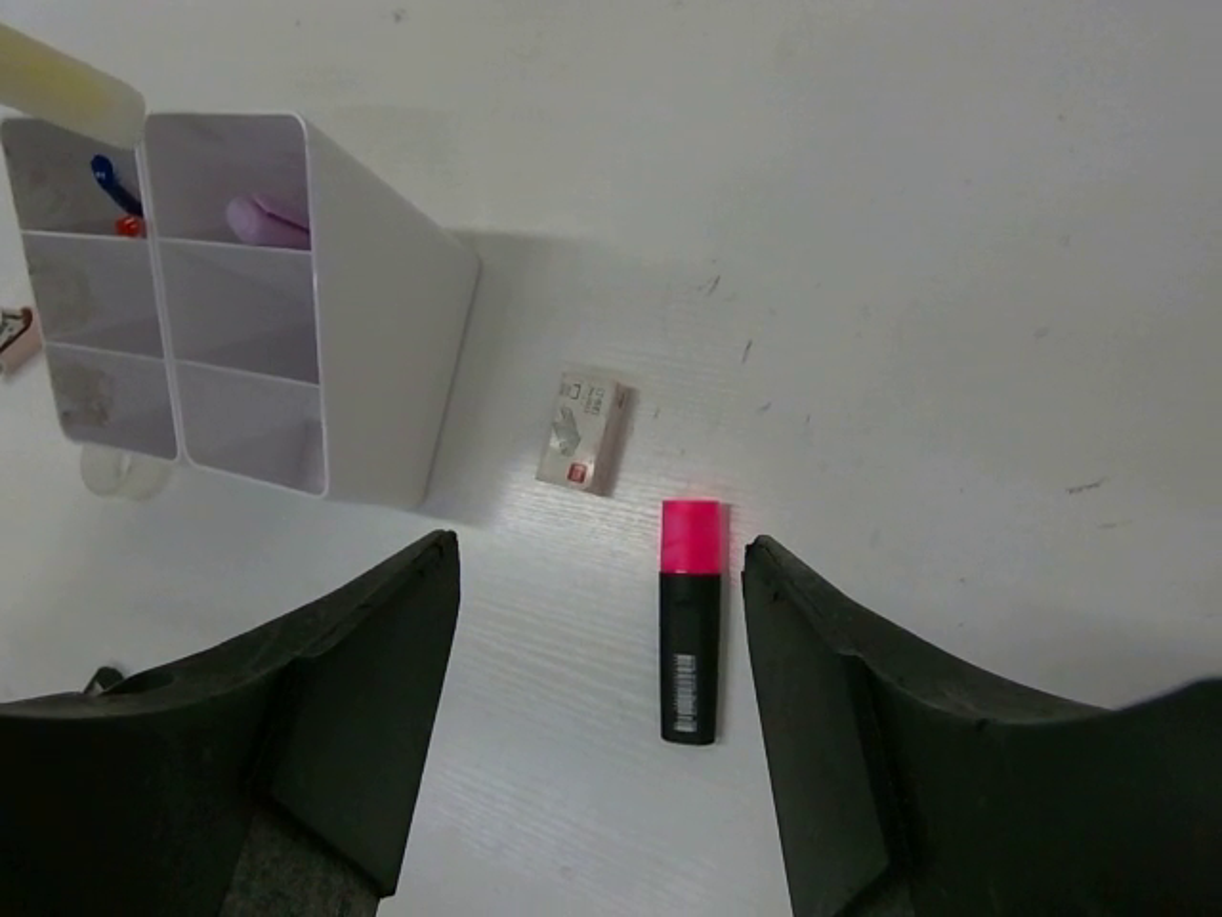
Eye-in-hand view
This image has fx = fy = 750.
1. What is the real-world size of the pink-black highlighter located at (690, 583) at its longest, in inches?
It comes to about 4.1 in.
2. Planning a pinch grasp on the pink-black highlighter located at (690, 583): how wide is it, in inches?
roughly 1.0 in
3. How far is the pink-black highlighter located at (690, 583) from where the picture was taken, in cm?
Estimated at 32.3 cm.
